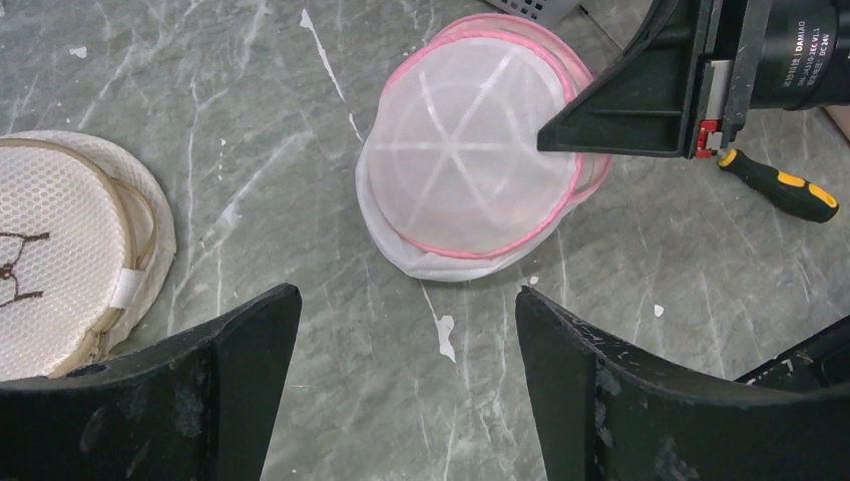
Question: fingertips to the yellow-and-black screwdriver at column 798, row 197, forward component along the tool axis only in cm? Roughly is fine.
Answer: 19

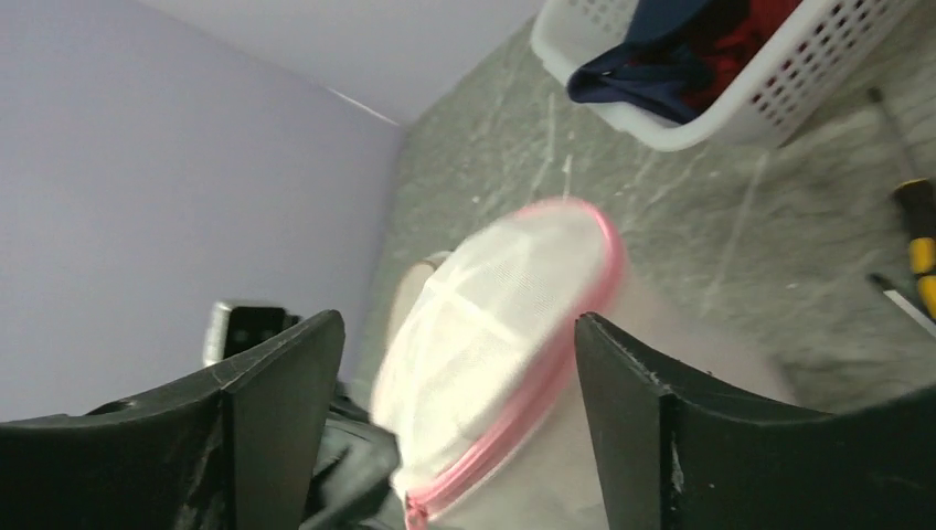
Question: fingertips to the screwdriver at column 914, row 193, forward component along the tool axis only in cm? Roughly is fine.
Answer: 10

